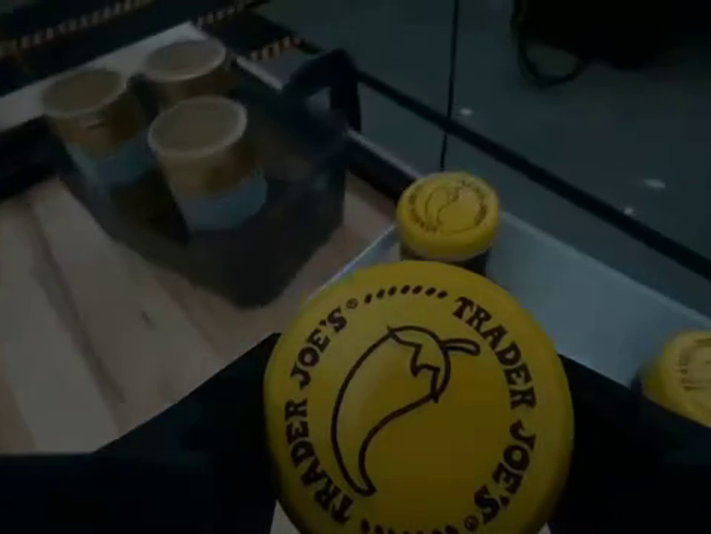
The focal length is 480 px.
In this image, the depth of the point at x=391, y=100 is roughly 197.8 centimetres.
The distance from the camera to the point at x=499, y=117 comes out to 186.0 centimetres.
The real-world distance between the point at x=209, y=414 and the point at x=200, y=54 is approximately 33.8 centimetres.
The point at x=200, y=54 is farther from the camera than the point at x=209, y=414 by 27.6 centimetres.
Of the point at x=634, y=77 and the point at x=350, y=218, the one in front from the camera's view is the point at x=350, y=218.
